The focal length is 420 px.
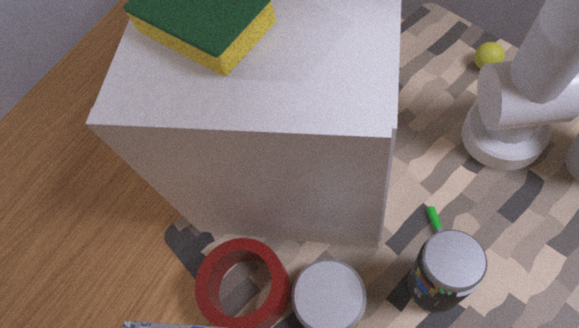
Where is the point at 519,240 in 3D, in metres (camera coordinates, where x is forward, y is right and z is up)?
(0.507, 0.276, -0.091)

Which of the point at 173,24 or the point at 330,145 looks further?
the point at 173,24

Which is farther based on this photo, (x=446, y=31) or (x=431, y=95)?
(x=446, y=31)

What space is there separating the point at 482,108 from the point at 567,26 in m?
0.17

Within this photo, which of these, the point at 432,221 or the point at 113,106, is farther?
the point at 432,221

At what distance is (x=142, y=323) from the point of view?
0.37 m

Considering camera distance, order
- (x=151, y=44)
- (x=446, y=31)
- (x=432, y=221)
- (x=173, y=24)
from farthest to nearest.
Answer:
(x=446, y=31), (x=432, y=221), (x=151, y=44), (x=173, y=24)

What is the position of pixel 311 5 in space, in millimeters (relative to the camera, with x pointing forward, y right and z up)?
(359, 18, 134)

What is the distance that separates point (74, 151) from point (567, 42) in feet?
2.18

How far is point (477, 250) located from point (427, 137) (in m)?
0.23

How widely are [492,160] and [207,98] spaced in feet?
1.26

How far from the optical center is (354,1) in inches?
13.96

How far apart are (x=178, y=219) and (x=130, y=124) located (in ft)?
0.92

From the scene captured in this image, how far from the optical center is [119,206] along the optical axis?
2.013ft

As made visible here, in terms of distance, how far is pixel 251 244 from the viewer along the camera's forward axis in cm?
50.4

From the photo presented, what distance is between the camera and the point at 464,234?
39.4 centimetres

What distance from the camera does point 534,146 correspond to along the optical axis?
1.710 ft

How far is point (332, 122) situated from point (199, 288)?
0.29m

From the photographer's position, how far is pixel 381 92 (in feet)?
1.01

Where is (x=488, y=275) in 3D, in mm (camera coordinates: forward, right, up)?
(494, 233, -130)

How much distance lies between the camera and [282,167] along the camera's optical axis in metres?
0.36

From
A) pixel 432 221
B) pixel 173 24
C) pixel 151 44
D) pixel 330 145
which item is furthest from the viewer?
pixel 432 221

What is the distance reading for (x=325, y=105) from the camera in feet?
1.02
